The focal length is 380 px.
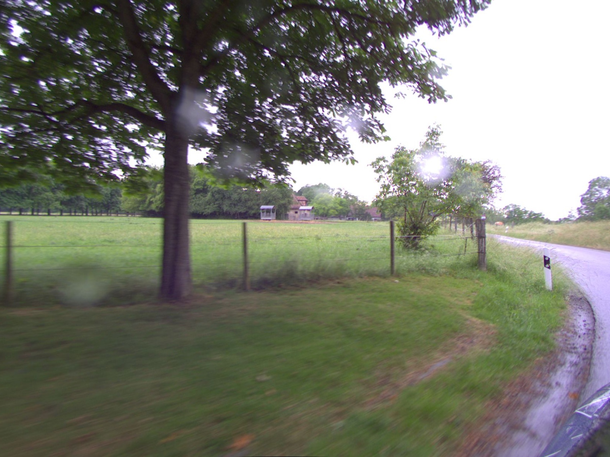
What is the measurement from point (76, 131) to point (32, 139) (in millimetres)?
1206

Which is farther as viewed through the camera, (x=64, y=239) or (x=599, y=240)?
(x=599, y=240)

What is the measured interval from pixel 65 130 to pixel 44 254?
5.47 meters

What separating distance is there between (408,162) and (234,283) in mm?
7625

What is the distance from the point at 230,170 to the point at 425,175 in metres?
8.23

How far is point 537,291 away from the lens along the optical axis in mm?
8662

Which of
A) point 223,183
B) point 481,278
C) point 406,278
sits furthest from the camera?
point 223,183

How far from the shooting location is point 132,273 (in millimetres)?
8499

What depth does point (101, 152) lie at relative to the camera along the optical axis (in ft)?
27.7

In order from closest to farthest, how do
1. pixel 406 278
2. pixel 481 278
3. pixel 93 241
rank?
pixel 406 278, pixel 481 278, pixel 93 241

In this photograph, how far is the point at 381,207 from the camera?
1292 cm

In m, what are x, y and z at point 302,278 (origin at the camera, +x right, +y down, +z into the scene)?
(-0.06, 1.04, 8.22)

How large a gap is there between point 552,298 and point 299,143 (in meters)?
6.32

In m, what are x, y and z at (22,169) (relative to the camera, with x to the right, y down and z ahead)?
(-6.38, -1.29, 8.19)

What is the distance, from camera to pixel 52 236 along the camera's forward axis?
1861 cm

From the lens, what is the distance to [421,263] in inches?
368

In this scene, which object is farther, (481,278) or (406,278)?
(481,278)

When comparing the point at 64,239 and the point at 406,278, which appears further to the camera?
the point at 64,239

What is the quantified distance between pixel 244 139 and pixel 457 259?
6133 mm

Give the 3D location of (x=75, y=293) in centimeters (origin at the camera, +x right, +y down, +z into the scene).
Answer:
(-422, 115, 674)

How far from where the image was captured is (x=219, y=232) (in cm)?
2253

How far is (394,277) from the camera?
28.2ft

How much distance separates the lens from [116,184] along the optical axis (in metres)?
9.26
